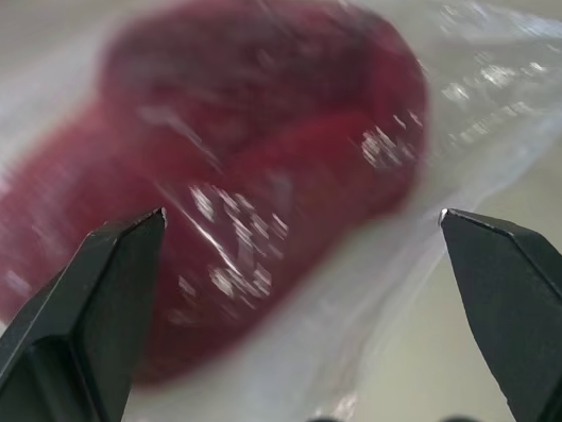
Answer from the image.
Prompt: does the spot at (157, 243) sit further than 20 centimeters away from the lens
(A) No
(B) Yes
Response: (A)

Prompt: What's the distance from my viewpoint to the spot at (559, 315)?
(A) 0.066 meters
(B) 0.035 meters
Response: (A)

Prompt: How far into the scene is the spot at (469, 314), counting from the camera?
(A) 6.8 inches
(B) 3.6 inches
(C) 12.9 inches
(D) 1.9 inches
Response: (B)

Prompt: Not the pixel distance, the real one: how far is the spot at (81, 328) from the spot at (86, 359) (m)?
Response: 0.005 meters

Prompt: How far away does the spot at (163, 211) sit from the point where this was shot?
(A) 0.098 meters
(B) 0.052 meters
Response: (A)

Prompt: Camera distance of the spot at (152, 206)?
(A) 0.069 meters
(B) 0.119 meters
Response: (B)

